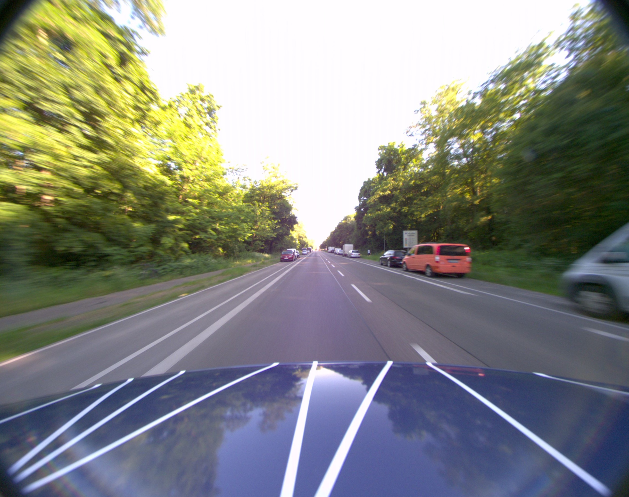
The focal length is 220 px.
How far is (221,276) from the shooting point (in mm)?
15165

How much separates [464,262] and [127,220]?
18651 millimetres

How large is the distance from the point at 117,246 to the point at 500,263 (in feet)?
77.4

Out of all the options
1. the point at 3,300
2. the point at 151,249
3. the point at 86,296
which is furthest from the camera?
the point at 151,249

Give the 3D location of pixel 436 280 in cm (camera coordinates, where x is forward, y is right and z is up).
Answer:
(1137, 623, -153)

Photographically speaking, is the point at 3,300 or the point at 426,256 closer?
the point at 3,300

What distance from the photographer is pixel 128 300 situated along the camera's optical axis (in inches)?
336

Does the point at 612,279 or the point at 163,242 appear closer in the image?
the point at 612,279

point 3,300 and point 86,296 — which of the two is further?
point 86,296

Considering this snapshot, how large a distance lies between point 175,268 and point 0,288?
7.16 meters

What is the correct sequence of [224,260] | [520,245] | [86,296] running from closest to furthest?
[86,296]
[520,245]
[224,260]

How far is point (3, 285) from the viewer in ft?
26.9

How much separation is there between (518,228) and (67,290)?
2699 centimetres

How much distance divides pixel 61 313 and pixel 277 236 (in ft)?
126

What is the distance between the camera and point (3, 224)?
25.9ft

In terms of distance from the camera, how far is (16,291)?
721 centimetres

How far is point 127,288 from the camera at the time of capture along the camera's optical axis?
1030 cm

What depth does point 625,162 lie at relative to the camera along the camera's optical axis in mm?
9673

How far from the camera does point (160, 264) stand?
14430 millimetres

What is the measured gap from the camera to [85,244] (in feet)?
35.7

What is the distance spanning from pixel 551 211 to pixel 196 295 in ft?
55.1

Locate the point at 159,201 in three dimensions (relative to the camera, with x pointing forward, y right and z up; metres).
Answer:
(14.22, -10.03, 3.20)

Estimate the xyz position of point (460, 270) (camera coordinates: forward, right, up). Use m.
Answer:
(11.20, 7.36, -0.99)
